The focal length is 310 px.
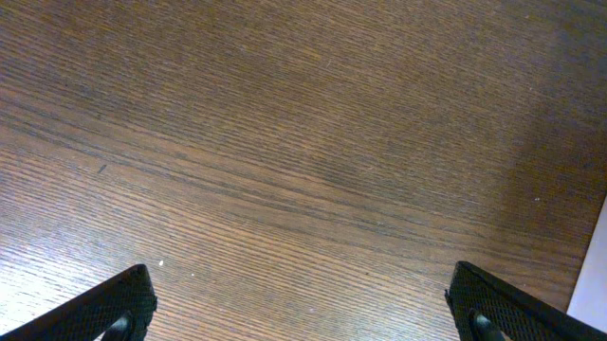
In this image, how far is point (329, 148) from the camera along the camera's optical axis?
167 mm

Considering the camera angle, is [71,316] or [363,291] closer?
[71,316]

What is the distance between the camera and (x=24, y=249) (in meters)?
0.161

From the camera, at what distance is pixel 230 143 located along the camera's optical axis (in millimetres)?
165

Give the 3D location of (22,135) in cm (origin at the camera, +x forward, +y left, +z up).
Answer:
(16.0, 14.9, 1.9)

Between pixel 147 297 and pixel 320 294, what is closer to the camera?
pixel 147 297

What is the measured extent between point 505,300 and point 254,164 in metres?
0.125

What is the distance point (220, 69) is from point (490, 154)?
156 millimetres

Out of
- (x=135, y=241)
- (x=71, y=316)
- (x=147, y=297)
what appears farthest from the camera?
(x=135, y=241)

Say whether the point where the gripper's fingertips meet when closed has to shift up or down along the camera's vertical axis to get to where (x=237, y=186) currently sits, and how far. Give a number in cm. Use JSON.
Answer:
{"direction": "up", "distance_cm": 2.6}

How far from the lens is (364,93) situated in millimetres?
168

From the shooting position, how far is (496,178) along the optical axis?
0.171 meters

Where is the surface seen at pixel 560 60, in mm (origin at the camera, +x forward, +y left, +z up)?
(172, -144, 63)

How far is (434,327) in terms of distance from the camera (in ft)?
0.561

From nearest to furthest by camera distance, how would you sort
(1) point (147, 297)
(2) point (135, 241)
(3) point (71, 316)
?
(3) point (71, 316), (1) point (147, 297), (2) point (135, 241)

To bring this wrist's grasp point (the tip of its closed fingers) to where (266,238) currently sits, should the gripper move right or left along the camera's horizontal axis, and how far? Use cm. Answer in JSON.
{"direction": "left", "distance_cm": 2.0}

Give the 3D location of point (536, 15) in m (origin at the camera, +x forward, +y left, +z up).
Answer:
(0.171, -0.130, 0.088)

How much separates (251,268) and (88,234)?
8.9 cm

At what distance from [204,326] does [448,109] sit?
17.9 cm

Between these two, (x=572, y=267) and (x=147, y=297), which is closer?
(x=147, y=297)

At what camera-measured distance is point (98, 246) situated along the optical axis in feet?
0.534

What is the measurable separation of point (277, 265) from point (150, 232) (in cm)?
7.0

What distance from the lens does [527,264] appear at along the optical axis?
6.79 inches

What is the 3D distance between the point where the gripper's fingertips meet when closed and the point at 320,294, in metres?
0.081

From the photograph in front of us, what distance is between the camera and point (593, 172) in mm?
173

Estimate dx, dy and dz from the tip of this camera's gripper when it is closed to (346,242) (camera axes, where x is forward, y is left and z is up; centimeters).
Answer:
(7.3, -2.4, -0.6)

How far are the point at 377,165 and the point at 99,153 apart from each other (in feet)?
0.489
